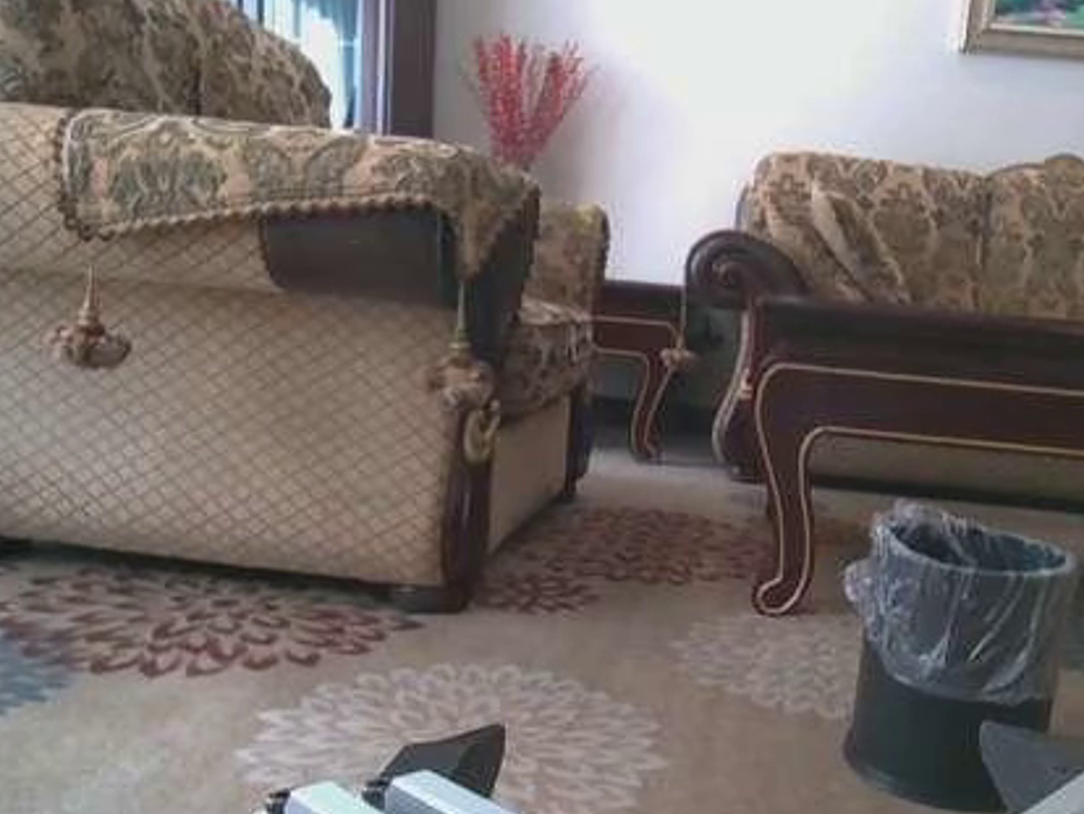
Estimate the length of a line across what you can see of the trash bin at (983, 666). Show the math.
Actual span: about 19.5 cm
Edge pixels: (866, 643), (1053, 680)
Apparent span = sqrt((1053 - 866)^2 + (680 - 643)^2) = 191 px
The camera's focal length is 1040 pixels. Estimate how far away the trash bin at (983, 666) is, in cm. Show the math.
Distance = focal length * actual span / apparent span = 1040 * 19.5 / 191 = 106.2 cm
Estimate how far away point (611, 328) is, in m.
2.920
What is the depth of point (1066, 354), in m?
1.578
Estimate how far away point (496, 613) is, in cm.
160.3
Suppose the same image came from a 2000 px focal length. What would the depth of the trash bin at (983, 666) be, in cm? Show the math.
Distance = focal length * actual span / apparent span = 2000 * 19.5 / 191 = 204.2 cm
